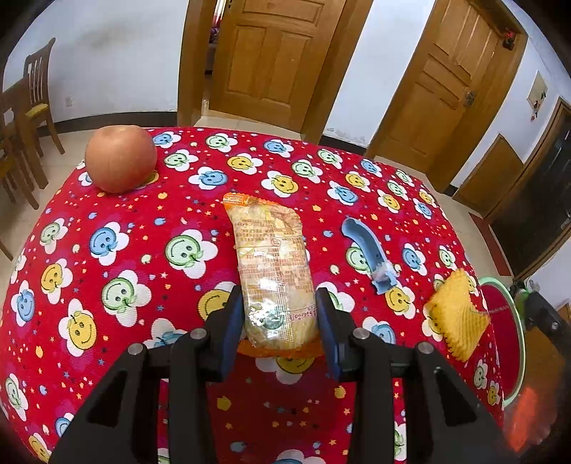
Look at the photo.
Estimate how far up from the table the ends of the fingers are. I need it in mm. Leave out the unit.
17
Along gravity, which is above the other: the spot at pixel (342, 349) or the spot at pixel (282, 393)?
spot at pixel (342, 349)
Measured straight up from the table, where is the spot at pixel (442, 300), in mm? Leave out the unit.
16
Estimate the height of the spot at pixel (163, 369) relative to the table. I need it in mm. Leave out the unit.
50
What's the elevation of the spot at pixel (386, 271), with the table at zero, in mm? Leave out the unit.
18
